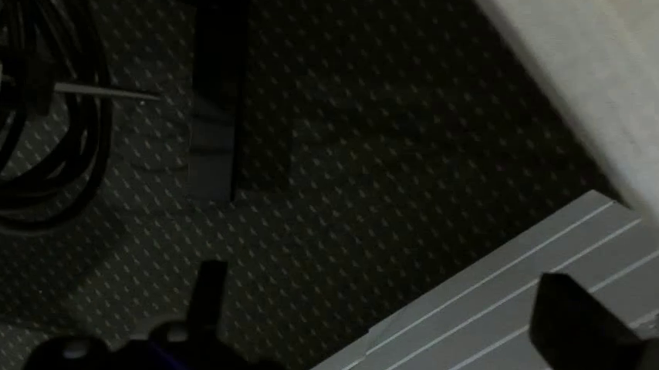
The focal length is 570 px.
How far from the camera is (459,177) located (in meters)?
0.86

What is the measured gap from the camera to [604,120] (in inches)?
5.51

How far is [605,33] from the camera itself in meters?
0.13

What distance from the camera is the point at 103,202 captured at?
945 millimetres

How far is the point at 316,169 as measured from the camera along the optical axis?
88.9cm

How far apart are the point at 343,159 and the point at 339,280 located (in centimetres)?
19.8

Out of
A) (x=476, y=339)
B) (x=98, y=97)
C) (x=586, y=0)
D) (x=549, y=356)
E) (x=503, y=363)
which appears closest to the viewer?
(x=586, y=0)

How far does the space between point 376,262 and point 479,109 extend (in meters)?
0.28

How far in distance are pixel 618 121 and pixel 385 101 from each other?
72.5cm

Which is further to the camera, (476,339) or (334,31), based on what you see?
(334,31)

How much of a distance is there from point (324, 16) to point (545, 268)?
18.86 inches

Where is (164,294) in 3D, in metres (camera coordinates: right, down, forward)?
(-0.288, 0.191, 0.962)

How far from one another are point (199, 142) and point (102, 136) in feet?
1.88

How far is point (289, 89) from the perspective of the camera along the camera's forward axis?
2.864ft

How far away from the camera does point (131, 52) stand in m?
0.89

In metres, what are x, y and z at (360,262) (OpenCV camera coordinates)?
(0.049, 0.125, 0.905)

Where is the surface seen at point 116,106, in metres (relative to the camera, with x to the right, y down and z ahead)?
(-0.348, -0.128, 0.913)

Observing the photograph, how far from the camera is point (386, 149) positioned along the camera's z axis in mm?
868

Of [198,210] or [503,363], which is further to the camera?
[198,210]

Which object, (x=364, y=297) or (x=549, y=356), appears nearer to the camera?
(x=549, y=356)

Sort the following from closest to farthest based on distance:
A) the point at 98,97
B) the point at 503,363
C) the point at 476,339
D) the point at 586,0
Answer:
the point at 586,0 < the point at 98,97 < the point at 503,363 < the point at 476,339

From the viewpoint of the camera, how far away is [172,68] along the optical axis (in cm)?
88.4

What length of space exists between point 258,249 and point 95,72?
0.65 m
